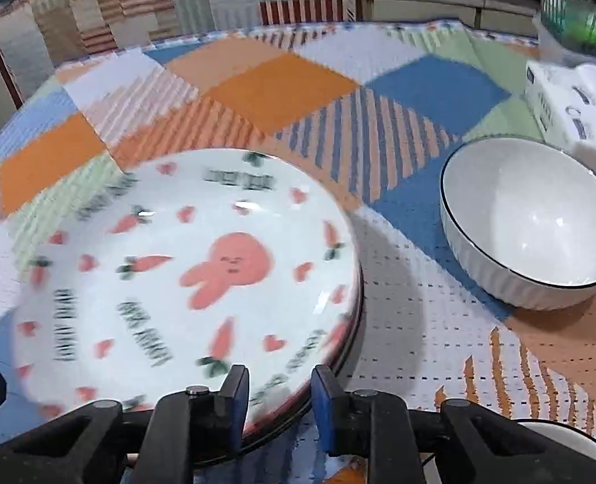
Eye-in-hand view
Seen from the camera, the spot at (236, 251) lies at a depth of 25.2 centimeters.
Of the pair the spot at (532, 350) and the spot at (415, 286), the one farther out is the spot at (415, 286).
In the depth comparison of the spot at (458, 62) and the spot at (94, 39), the closer one is the spot at (458, 62).
The depth of the spot at (346, 320) is 18.8 centimeters.
The camera sees the spot at (578, 187) at a depth of 22.9 centimeters.
